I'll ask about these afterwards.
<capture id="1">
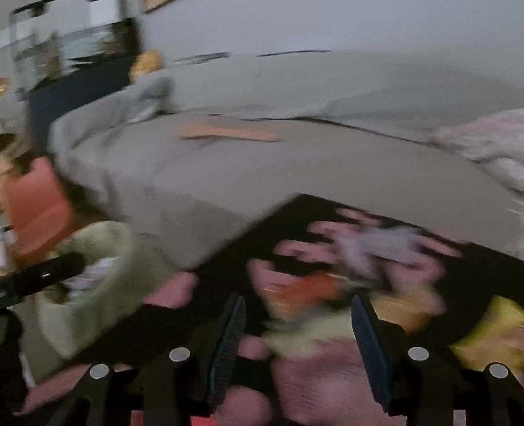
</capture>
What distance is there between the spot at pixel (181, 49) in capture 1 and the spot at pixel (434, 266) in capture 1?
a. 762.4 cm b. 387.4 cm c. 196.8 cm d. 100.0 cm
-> c
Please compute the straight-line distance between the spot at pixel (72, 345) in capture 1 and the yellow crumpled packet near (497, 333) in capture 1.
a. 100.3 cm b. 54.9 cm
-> b
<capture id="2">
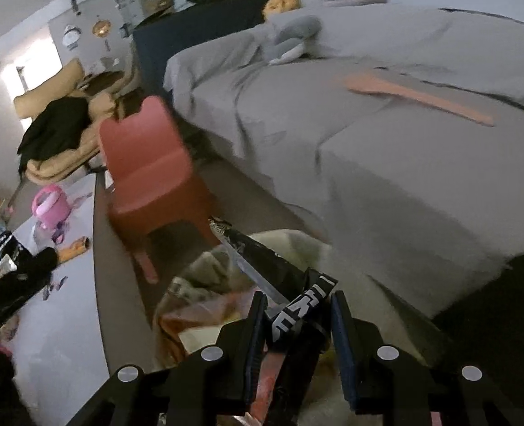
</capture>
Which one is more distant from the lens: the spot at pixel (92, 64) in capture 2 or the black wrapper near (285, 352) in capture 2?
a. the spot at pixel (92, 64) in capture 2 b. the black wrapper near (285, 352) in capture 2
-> a
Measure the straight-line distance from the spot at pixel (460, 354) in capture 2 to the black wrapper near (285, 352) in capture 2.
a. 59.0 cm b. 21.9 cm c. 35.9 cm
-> b
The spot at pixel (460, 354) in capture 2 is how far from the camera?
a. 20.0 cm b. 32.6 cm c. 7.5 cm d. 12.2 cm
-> a
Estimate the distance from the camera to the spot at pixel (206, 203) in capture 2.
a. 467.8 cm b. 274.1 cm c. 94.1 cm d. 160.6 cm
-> c
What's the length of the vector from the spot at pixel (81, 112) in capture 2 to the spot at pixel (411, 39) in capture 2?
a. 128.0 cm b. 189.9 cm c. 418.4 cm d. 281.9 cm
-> b
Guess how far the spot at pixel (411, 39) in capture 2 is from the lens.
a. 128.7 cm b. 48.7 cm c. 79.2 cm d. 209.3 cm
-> c
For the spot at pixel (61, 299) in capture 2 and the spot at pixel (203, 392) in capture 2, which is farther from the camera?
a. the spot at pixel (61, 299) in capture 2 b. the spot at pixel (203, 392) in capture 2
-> a
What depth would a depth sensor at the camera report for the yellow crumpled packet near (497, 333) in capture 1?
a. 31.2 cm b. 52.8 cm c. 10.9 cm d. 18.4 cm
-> d
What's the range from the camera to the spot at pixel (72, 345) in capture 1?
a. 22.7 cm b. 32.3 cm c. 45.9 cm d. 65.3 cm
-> b
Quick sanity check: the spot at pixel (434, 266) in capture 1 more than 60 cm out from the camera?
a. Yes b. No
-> b
